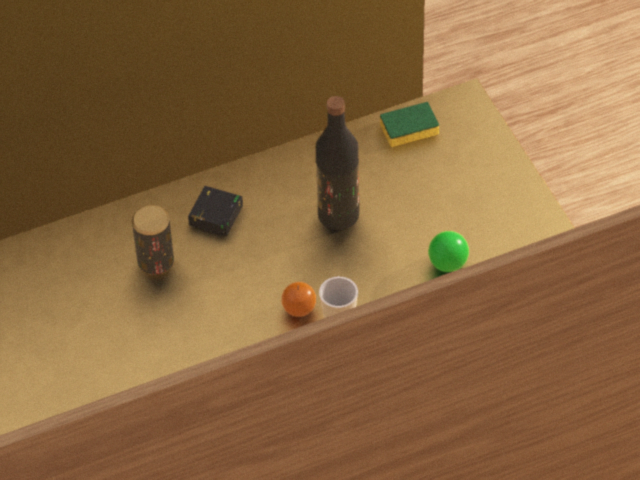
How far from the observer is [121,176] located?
4496 mm

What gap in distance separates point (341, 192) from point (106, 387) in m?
0.541

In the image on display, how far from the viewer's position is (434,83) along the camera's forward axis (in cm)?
524.5

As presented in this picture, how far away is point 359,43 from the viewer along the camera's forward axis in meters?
4.496

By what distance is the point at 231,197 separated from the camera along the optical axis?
13.441 ft

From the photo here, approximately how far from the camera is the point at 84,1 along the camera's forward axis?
4.098 m

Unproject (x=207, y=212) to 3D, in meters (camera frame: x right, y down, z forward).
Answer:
(-0.203, -0.050, 4.076)

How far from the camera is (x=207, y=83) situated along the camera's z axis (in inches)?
173.16

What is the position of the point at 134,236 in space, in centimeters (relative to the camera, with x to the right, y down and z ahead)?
(-32.6, -0.6, 396.5)

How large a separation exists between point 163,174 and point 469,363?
1202 mm

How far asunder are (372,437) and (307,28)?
1.108 meters

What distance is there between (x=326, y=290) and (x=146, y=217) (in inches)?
13.60

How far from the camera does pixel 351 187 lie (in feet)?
13.124

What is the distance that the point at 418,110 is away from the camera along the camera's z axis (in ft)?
13.837

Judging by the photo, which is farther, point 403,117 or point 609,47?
point 609,47

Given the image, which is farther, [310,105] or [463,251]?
[310,105]

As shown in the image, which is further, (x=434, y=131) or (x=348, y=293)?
(x=434, y=131)
